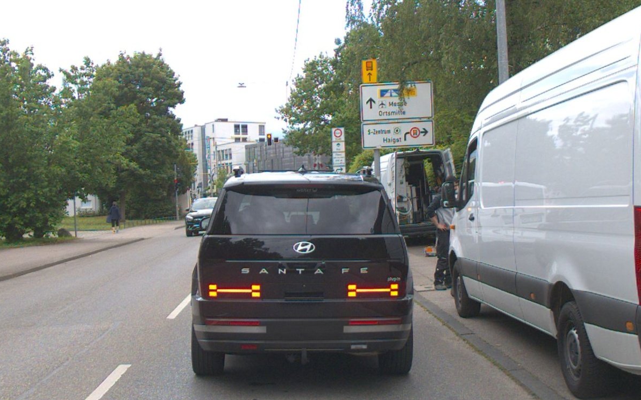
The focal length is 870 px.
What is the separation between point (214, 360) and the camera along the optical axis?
7.31m

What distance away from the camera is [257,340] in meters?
6.62

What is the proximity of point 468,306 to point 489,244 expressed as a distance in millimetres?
1627

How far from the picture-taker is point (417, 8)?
79.2 ft

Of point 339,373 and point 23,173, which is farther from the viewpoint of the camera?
point 23,173

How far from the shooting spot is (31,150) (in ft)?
116

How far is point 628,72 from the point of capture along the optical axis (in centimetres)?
558

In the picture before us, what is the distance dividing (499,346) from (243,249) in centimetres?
333

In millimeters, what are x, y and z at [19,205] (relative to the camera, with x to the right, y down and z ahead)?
(-11402, 192, 32745)

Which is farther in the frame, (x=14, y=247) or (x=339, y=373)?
(x=14, y=247)

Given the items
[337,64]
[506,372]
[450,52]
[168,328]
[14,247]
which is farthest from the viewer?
[337,64]

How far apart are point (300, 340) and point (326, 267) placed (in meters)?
0.57

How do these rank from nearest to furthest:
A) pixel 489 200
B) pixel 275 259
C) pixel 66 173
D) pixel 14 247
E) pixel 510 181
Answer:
1. pixel 275 259
2. pixel 510 181
3. pixel 489 200
4. pixel 14 247
5. pixel 66 173

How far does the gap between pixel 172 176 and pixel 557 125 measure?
56783 mm

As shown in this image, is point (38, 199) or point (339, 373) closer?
point (339, 373)

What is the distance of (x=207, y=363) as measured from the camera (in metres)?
7.31

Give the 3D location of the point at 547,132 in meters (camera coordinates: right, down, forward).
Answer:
(1.87, -0.53, 7.20)

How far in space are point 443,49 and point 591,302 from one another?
15.6 m

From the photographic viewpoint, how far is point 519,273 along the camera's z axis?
8.02 m

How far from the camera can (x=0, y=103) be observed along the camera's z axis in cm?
3207

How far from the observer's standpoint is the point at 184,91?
6053 cm

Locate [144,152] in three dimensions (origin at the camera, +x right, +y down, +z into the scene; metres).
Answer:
(-11.94, -3.05, 58.74)

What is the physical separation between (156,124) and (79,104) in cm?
2357
